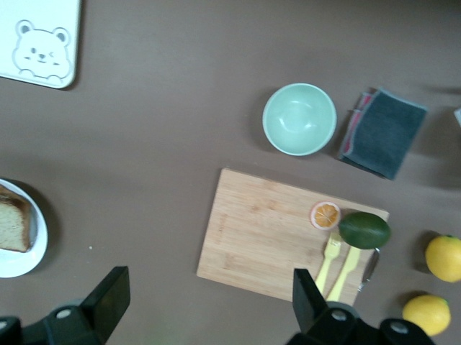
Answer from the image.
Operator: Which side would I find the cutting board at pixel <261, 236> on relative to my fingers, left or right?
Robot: Going by the photo, right.
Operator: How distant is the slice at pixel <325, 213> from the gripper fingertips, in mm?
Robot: Close to 412 millimeters.
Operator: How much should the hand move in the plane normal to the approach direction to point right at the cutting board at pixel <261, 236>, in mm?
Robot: Go 73 millimeters to the right and 110 millimeters down.
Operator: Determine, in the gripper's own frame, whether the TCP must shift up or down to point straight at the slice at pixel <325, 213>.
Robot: For pointing at the slice at pixel <325, 213>, the required vertical shift in gripper coordinates is down.
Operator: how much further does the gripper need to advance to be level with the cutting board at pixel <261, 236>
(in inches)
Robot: Around 14.9 inches to go.
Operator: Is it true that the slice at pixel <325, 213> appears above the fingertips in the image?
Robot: Yes.
